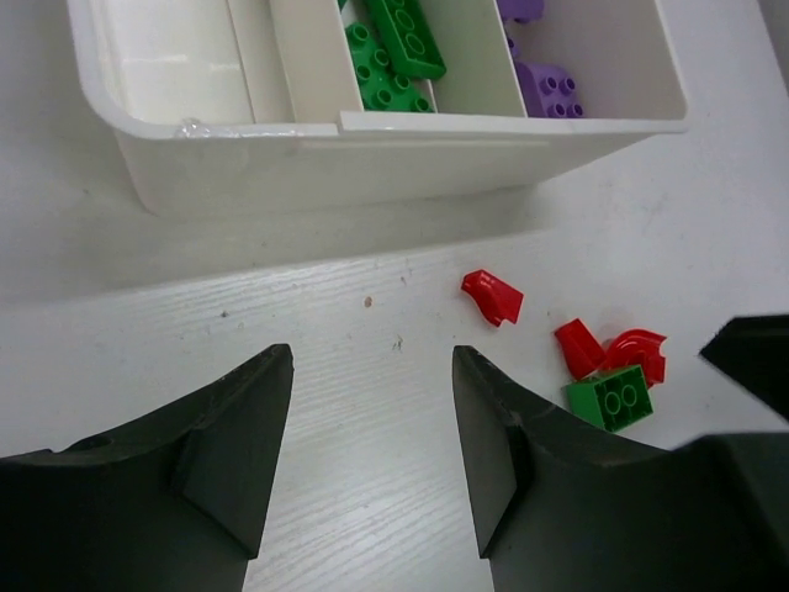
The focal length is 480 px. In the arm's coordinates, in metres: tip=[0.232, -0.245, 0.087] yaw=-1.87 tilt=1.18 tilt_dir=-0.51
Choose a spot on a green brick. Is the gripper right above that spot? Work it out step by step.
Green brick: pixel (401, 21)
Spot straight below the gripper: (303, 378)
Offset right in the picture ≈ 0.041 m
Offset up in the picture ≈ 0.196 m
Picture right, in the arm's axes = (cos(yaw), sin(yaw)) = (cos(-1.87), sin(-1.87)) = (-0.295, -0.956)
Picture up, in the arm's axes = (-sin(yaw), cos(yaw)) = (0.956, -0.295)
Move = offset right × picture right + offset up × picture up = 0.041 × (-0.295, -0.956) + 0.196 × (0.956, -0.295) = (0.175, -0.097) m
Target = tip + move = (0.232, -0.245) + (0.175, -0.097) = (0.407, -0.342) m
Distance to move = √(0.175² + (-0.097)²) = 0.200 m
Lined up (within 0.02 m)? 0.200 ≥ 0.02, so no
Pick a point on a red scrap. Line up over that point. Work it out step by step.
Red scrap: pixel (497, 299)
Spot straight below the gripper: (303, 378)
Offset right in the picture ≈ 0.103 m
Offset up in the picture ≈ 0.045 m
Picture right, in the arm's axes = (cos(yaw), sin(yaw)) = (cos(-1.87), sin(-1.87)) = (-0.295, -0.956)
Picture up, in the arm's axes = (-sin(yaw), cos(yaw)) = (0.956, -0.295)
Move = offset right × picture right + offset up × picture up = 0.103 × (-0.295, -0.956) + 0.045 × (0.956, -0.295) = (0.013, -0.112) m
Target = tip + move = (0.232, -0.245) + (0.013, -0.112) = (0.245, -0.357) m
Distance to move = √(0.013² + (-0.112)²) = 0.113 m
Already lined up (within 0.02 m)? 0.113 ≥ 0.02, so no
